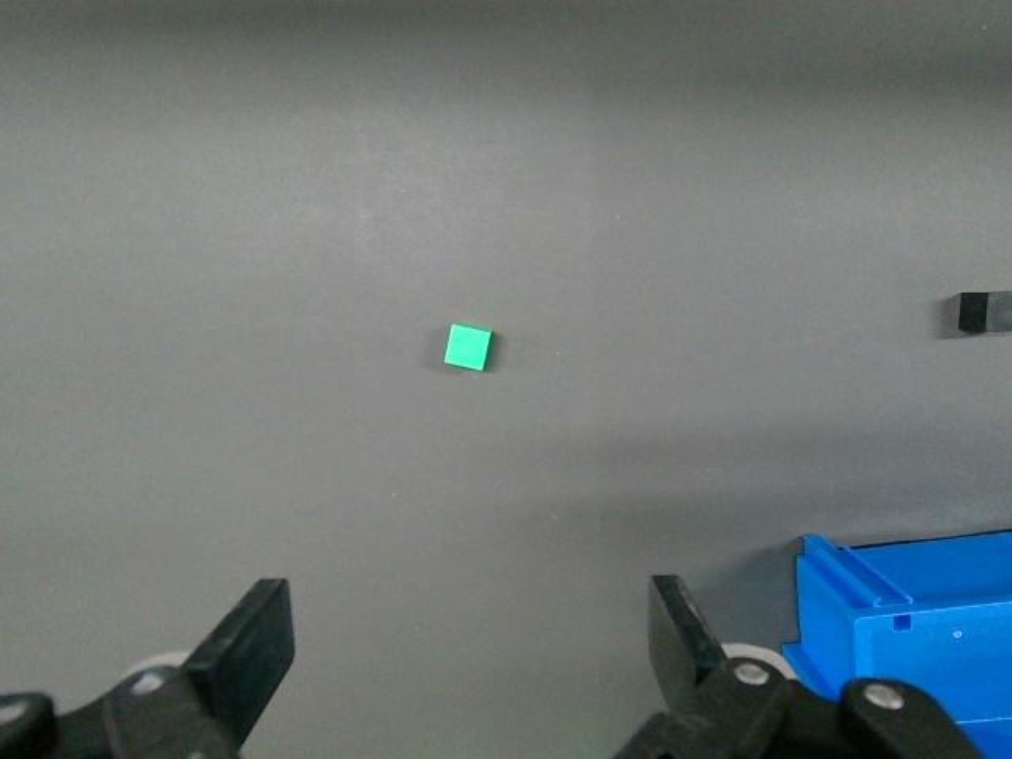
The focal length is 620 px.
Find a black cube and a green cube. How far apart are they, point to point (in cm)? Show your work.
Black cube: pixel (982, 312), depth ≈ 53.6 cm
Green cube: pixel (467, 347), depth ≈ 54.8 cm
Offset in the image plane ≈ 45.7 cm
Depth offset = 54.8 - 53.6 = 1.2 cm
Distance = √(offset in the image plane² + depth offset²) = √(45.7² + 1.2²) = 45.7 cm
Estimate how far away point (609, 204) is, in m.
0.555
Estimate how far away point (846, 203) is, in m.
0.549
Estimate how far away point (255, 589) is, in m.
0.142
